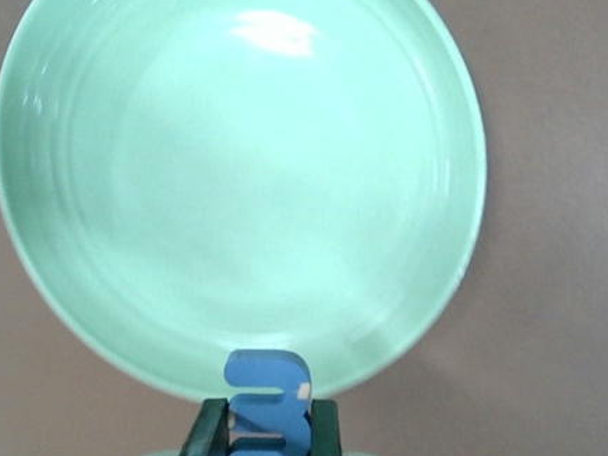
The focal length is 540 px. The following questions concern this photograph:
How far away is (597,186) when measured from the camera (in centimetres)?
22.0

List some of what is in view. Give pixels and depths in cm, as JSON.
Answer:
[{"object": "green plate", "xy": [60, 283], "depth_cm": 24.2}]

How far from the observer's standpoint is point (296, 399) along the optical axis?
0.144 metres

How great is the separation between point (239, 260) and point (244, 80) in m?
0.078

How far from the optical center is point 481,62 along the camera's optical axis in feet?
0.703

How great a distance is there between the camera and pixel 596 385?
0.791 feet

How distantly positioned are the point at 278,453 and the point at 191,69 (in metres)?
0.157

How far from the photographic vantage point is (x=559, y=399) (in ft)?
0.805

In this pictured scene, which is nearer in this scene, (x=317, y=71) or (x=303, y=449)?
(x=303, y=449)

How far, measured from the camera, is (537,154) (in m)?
0.220

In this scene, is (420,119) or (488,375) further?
(488,375)

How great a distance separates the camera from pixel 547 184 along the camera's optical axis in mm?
222

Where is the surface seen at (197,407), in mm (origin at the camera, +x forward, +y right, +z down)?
(277, -55, 93)

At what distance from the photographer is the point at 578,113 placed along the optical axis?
0.214 m

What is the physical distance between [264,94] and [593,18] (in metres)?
0.129

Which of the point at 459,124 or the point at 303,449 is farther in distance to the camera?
the point at 459,124

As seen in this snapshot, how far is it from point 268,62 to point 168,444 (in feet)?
0.665

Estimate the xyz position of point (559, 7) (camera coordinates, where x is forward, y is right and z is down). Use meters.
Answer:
(0.205, 0.096, -0.083)
